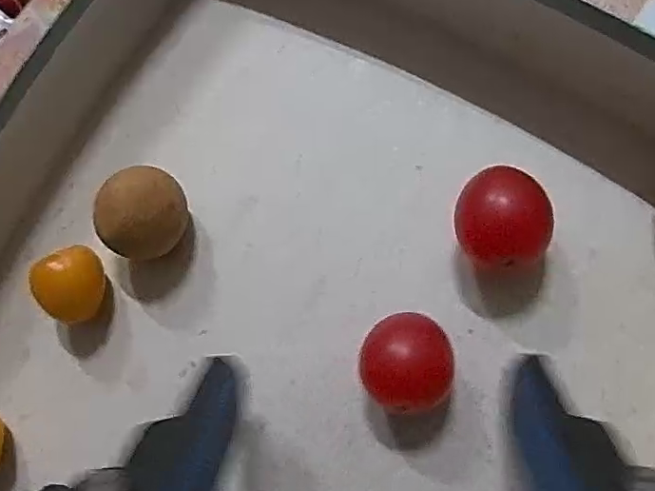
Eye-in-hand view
To put the red tomato at x=405, y=362 on the opposite side of the brown fruit at x=141, y=212 in the camera's view, should it be moved left or right?
=> Left
After rotating this photo by 180 degrees, is the orange fruit at x=67, y=283 to the left or right of the red tomato at x=405, y=362?
=> Right
Which has less clearance from the photo's top edge, the brown fruit at x=141, y=212 or the red tomato at x=405, y=362?
=> The brown fruit
Someone directly in front of the camera, looking back at it, wants to face the brown fruit at x=141, y=212. Should they turn right or left?
=> Right
